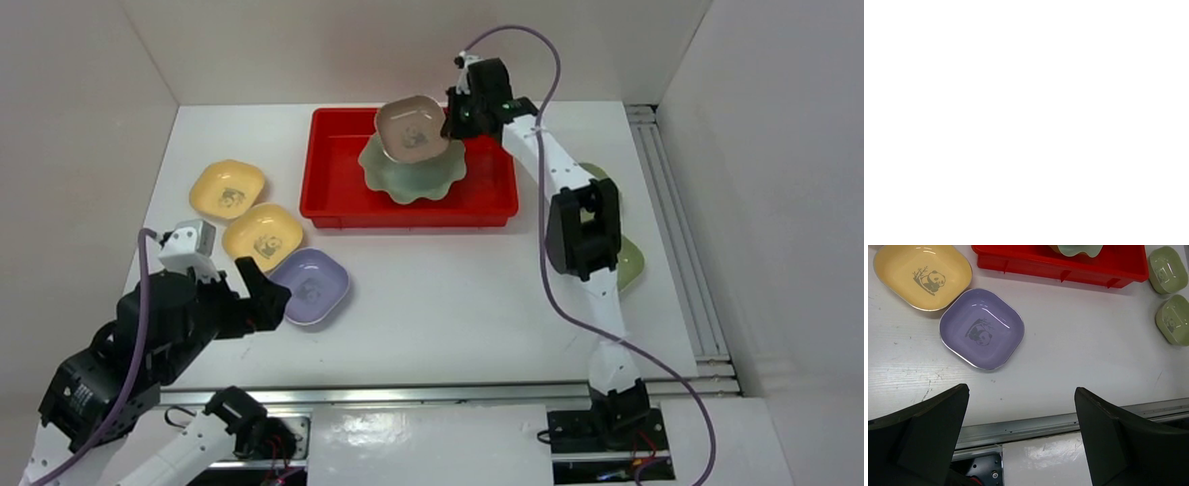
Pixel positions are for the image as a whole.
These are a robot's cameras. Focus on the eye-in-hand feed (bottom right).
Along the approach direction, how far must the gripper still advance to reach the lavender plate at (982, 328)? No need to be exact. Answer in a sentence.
In the pointing direction, the distance still to close between the jaws and the lavender plate at (982, 328) is 24 cm.
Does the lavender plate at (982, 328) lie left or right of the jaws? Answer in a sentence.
The side of the gripper that the lavender plate at (982, 328) is on is the left.
